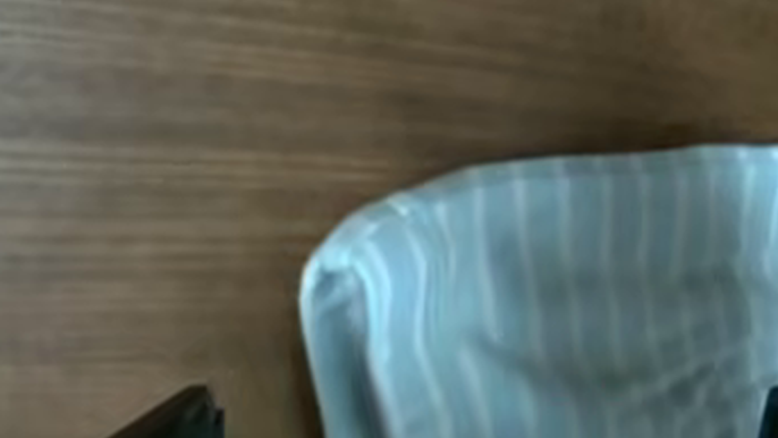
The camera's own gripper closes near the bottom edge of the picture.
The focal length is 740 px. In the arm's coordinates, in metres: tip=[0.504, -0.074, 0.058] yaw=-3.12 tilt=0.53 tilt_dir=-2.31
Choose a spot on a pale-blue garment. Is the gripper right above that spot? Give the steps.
Pale-blue garment: at (565, 307)
Where the gripper would land: (373, 293)
Gap right in the image ≈ 0.047 m
Gap up in the image ≈ -0.007 m
Image right, in the arm's axes = (cos(yaw), sin(yaw)) = (cos(-3.12), sin(-3.12)) = (-1.000, -0.022)
Image up, in the arm's axes = (-sin(yaw), cos(yaw)) = (0.022, -1.000)
Move = gap right × image right + gap up × image up = 0.047 × (-1.000, -0.022) + (-0.007) × (0.022, -1.000) = (-0.047, 0.006) m
Target = tip + move = (0.504, -0.074) + (-0.047, 0.006) = (0.457, -0.068) m
Length of the move = √((-0.047)² + 0.006²) = 0.047 m
Lined up (within 0.02 m)? 0.047 ≥ 0.02, so no
